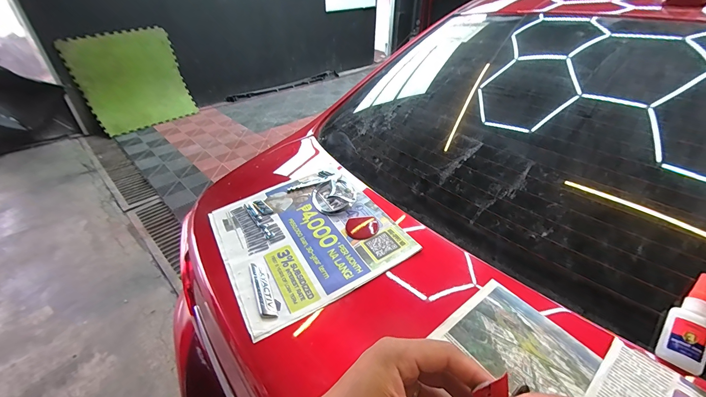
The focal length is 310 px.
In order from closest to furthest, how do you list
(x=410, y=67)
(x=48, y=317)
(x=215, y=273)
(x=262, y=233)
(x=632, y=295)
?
(x=632, y=295) → (x=215, y=273) → (x=262, y=233) → (x=410, y=67) → (x=48, y=317)

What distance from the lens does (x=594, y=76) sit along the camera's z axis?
59.4 cm

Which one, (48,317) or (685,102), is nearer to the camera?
(685,102)

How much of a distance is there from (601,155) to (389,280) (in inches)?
16.07

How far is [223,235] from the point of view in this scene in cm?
56.1

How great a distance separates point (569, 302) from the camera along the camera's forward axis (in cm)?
41.9

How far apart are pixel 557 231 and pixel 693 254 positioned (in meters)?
0.150

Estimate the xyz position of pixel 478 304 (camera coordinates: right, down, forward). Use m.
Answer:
(0.170, 0.143, 0.415)

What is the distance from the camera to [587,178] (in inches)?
19.45

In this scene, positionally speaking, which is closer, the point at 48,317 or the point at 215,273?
the point at 215,273

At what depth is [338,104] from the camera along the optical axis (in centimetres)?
89.9

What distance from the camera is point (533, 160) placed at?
539mm

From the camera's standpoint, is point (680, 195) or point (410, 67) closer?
point (680, 195)

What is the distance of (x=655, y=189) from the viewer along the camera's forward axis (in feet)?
1.486

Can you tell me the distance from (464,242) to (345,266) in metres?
0.202

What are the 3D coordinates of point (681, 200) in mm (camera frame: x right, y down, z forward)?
(466, 2, 435)

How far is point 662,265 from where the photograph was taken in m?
0.403

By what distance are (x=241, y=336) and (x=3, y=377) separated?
211.6 cm

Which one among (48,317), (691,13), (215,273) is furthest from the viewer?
(48,317)

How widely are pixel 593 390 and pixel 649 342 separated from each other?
0.116 metres

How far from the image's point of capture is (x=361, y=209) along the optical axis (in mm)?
582

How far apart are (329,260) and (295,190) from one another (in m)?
0.210

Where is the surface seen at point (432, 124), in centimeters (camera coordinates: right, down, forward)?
(17.6, -16.4, 67.9)
